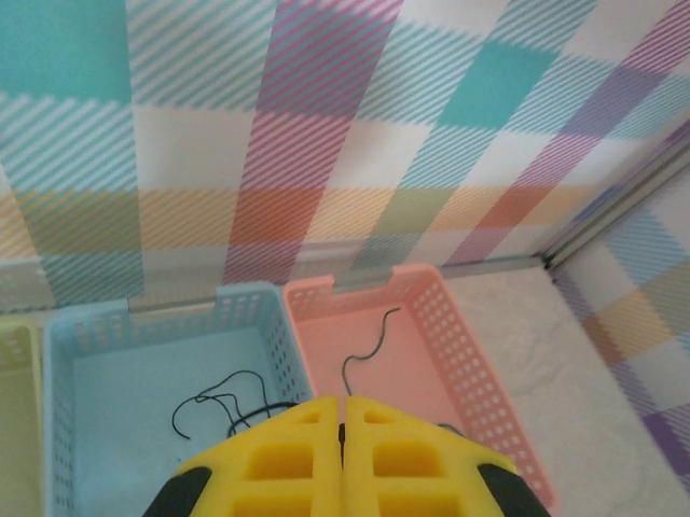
estimated depth of the surface at (621, 153) (inches) = 22
estimated depth of the surface at (391, 113) (inches) = 15
estimated depth of the surface at (417, 327) (inches) = 22
